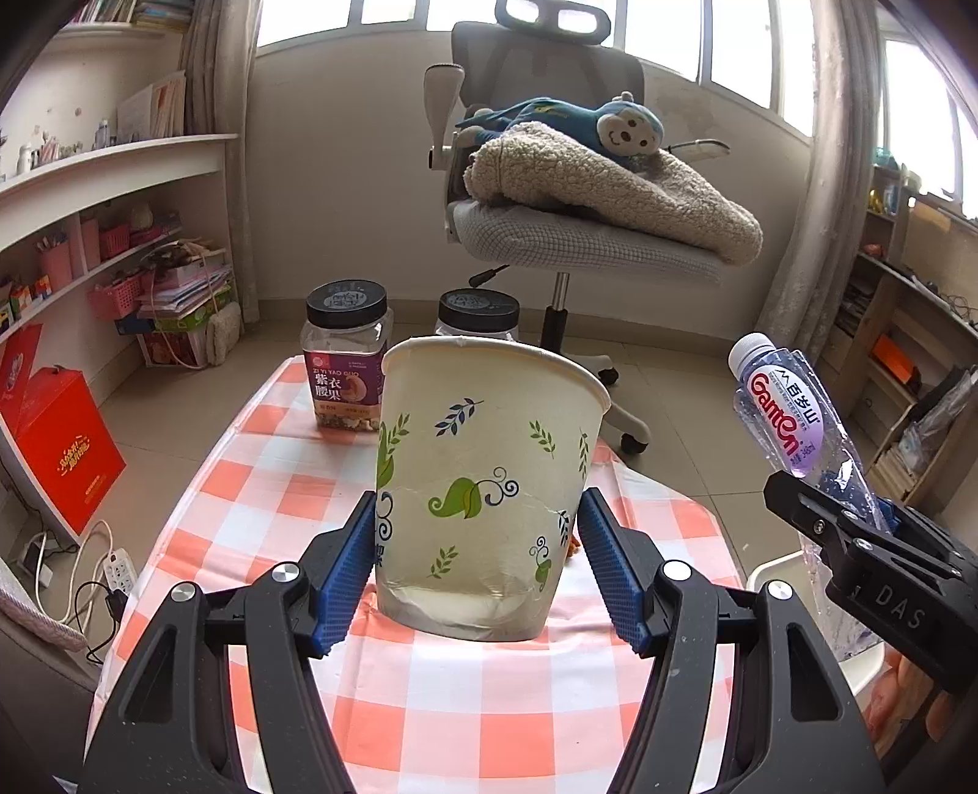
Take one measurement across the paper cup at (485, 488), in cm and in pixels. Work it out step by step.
Actual size ~ 5.8 cm
Opposite edges: (376, 483), (581, 494)
Apparent size = sqrt((581 - 376)**2 + (494 - 483)**2) = 205 px
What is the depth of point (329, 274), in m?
1.204
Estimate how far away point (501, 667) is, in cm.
24.7
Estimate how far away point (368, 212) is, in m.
1.087
